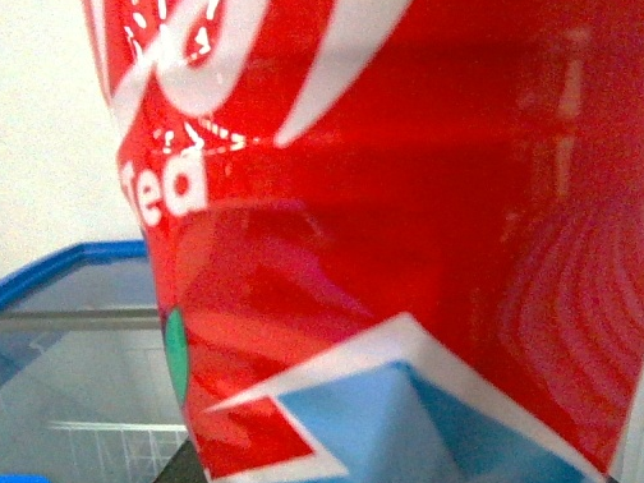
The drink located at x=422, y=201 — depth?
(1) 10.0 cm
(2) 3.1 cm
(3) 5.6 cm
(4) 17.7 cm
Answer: (3)
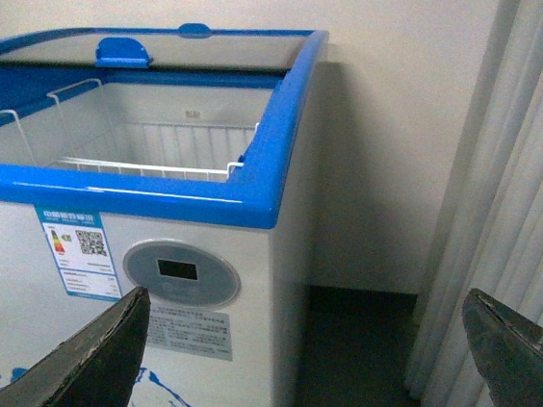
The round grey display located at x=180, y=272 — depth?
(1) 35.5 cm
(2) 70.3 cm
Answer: (1)
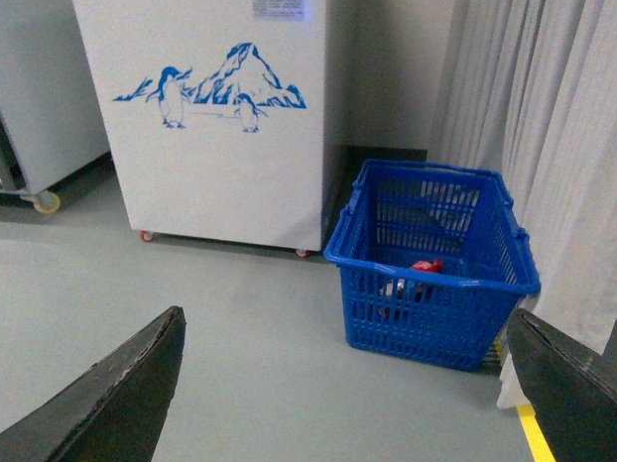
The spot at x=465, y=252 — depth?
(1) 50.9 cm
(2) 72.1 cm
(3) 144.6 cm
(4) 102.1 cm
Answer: (4)
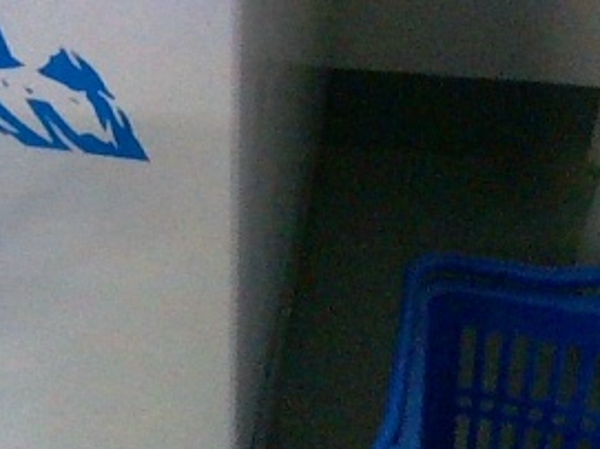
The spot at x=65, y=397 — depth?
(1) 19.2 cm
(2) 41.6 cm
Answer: (2)
